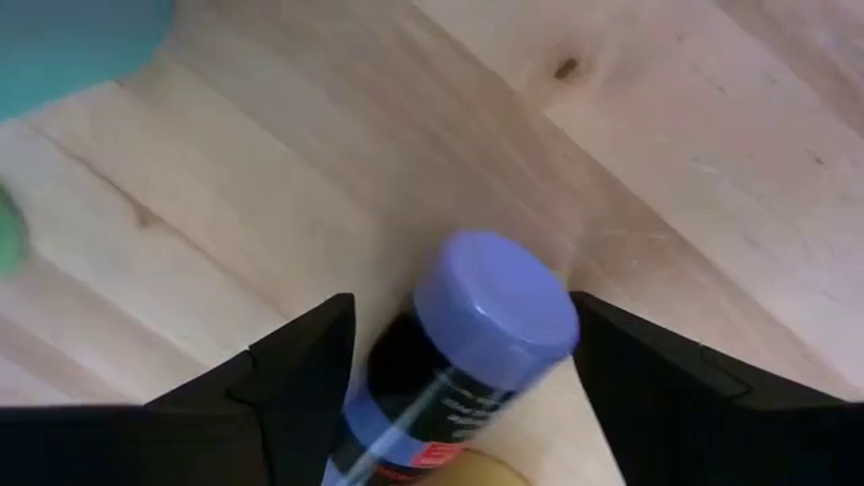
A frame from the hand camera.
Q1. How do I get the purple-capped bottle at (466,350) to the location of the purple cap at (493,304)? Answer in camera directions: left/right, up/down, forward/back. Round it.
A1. 0 cm right, then 1 cm up, then 0 cm back

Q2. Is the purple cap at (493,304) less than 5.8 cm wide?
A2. yes

